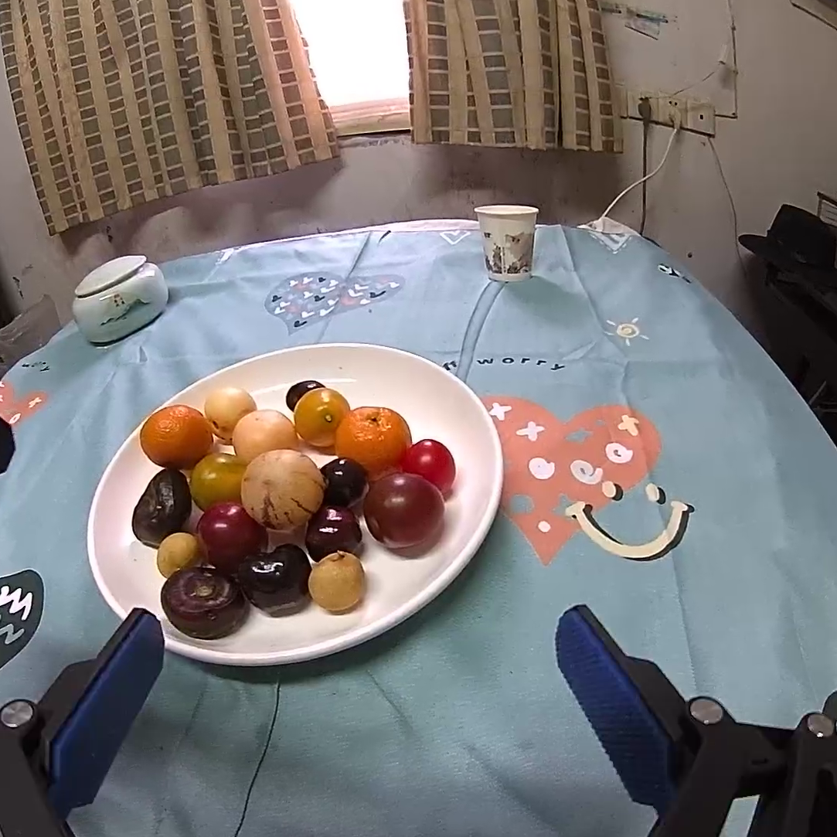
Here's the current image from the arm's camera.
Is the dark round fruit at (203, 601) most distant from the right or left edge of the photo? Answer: Right.
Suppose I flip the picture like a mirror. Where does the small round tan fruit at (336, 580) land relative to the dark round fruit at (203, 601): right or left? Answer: Left.
